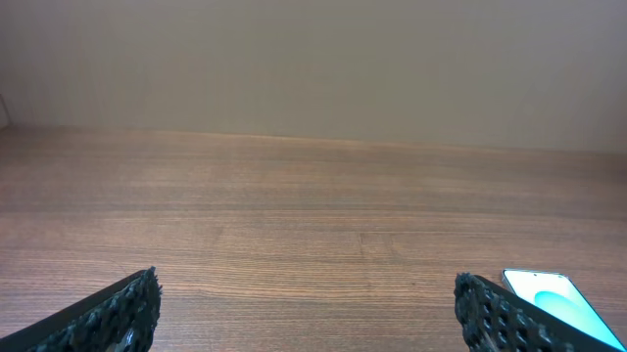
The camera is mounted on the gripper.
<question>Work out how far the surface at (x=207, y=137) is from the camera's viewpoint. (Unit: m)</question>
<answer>The camera is separated from the surface at (x=207, y=137) by 0.602m.</answer>
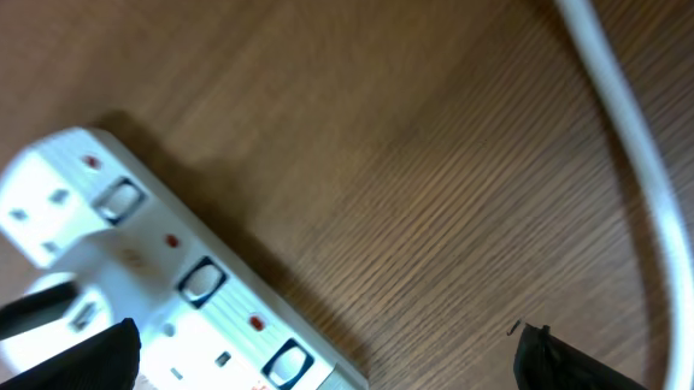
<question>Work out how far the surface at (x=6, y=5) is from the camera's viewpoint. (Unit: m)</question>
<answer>The camera is separated from the surface at (x=6, y=5) by 0.203m.</answer>
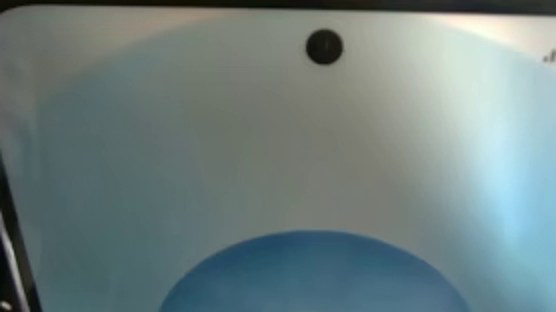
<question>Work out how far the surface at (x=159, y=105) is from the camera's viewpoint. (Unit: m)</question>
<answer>The camera is separated from the surface at (x=159, y=105) by 0.064m.</answer>
